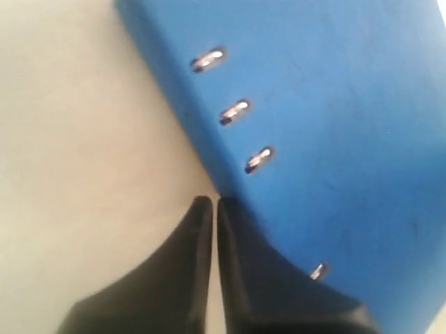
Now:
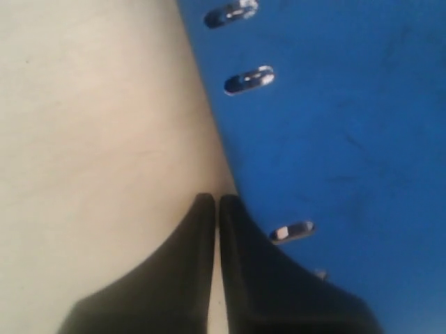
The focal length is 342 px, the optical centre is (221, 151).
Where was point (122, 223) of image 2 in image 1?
[74, 273]
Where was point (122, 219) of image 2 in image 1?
[74, 269]
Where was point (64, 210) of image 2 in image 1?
[15, 259]
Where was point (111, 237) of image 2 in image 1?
[61, 287]
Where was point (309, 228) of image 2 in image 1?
hidden
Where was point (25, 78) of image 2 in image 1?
out of view
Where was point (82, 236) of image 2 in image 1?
[32, 285]
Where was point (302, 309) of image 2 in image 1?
on the gripper
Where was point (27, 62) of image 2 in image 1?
out of view
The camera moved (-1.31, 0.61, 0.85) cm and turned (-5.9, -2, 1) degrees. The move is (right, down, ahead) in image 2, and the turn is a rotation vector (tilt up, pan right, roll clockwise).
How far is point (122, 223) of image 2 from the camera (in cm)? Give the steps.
Same point in image 1: (74, 273)
Lens distortion: small
With the camera's turn undone = (74, 273) rotated by (5.9, 2, -1) degrees = (94, 235)
Shift in x = 94 - 122 = -28 px
Pixels from centre = 94 - 221 = -127 px
Depth = (focal length × move right - pixels from centre × move ahead) / shift = (342 × (-1.31) - (-127) × 0.85) / (-28) = (-448.02 - (-107.95)) / (-28) = -340.07 / (-28) = 12.1 cm
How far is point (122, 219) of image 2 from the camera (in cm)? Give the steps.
Same point in image 1: (74, 269)
Lens distortion: small
With the camera's turn undone = (74, 269) rotated by (5.9, 2, -1) degrees = (94, 232)
Shift in x = 94 - 122 = -28 px
Pixels from centre = 94 - 221 = -127 px
Depth = (focal length × move right - pixels from centre × move ahead) / shift = (342 × (-1.31) - (-127) × 0.85) / (-28) = (-448.02 - (-107.95)) / (-28) = -340.07 / (-28) = 12.1 cm
